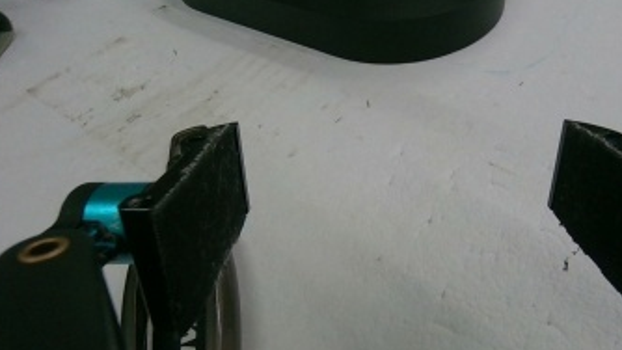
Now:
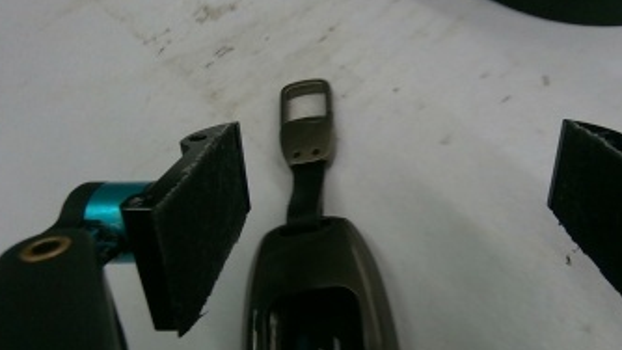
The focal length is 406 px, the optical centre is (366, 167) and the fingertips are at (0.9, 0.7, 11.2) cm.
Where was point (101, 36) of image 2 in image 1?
[37, 121]
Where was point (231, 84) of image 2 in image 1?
[137, 140]
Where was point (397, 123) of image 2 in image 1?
[258, 147]
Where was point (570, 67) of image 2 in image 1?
[386, 93]
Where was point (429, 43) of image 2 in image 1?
[286, 91]
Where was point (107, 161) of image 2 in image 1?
[36, 207]
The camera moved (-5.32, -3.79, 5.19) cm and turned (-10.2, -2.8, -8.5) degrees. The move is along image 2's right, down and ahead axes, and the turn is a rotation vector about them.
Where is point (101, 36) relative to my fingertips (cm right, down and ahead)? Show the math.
In image 1: (37, 121)
Lens distortion: small
With the camera's turn undone = (37, 121) rotated by (10.2, 2.8, 8.5) degrees = (70, 1)
Shift in y = 1 - 36 = -35 px
Pixels from centre = 1 - 167 = -166 px
Depth = (focal length * move down - pixels from centre * move ahead) / shift = (406 * (-3.79) - (-166) * 5.19) / (-35) = (-1538.74 - (-861.54)) / (-35) = -677.2 / (-35) = 19.3 cm
Right of the camera = (x - centre x) * depth / focal length = (101 - 366) * 19.3 / 406 = -12.6 cm
Down from the camera = (y - centre y) * depth / focal length = (36 - 167) * 19.3 / 406 = -6.2 cm
From the fingertips = (right, down, depth) - fingertips = (-12.6, -6.2, 19.3) - (0.9, 0.7, 11.2) = (-13.5, -6.9, 8.1) cm
Between the fingers? no
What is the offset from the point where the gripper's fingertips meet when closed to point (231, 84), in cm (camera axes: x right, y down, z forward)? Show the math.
In image 1: (137, 140)
Lens distortion: small
With the camera's turn undone = (137, 140) rotated by (10.2, 2.8, 8.5) degrees = (167, 35)
Shift in x = 167 - 231 = -64 px
Pixels from centre = 167 - 366 = -199 px
Depth = (focal length * move right - pixels from centre * move ahead) / shift = (406 * (-5.32) - (-199) * 5.19) / (-64) = (-2159.92 - (-1032.81)) / (-64) = -1127.11 / (-64) = 17.6 cm
Right of the camera = (x - centre x) * depth / focal length = (231 - 366) * 17.6 / 406 = -5.9 cm
Down from the camera = (y - centre y) * depth / focal length = (84 - 167) * 17.6 / 406 = -3.6 cm
From the fingertips = (right, down, depth) - fingertips = (-5.9, -3.6, 17.6) - (0.9, 0.7, 11.2) = (-6.8, -4.3, 6.4) cm
Between the fingers? no
